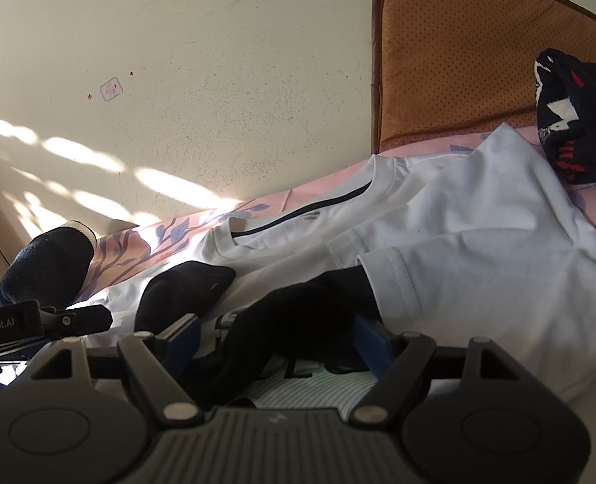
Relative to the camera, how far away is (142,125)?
1.170 feet

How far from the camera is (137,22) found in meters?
0.28

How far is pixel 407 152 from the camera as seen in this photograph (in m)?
0.32

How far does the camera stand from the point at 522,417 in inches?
1.92

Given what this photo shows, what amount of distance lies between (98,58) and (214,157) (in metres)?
0.21

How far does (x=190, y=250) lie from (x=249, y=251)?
0.09m

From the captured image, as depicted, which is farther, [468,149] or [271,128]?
[271,128]

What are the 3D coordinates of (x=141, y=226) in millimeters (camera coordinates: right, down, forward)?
(-235, -24, 444)

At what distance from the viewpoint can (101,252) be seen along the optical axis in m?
0.43

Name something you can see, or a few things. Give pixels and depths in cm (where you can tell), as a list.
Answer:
- striped cloth (326, 389)
- brown cushion (468, 61): 26.1 cm

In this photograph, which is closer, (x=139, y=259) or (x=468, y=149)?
(x=468, y=149)

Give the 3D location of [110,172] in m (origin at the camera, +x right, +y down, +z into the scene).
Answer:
(-0.267, -0.101, 0.399)

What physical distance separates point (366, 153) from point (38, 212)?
0.57 m

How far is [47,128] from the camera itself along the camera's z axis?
0.36 metres

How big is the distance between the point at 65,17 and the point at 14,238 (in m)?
0.49

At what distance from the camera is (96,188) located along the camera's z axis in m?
0.41

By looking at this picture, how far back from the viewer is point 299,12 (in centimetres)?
27.1

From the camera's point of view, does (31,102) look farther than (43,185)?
No
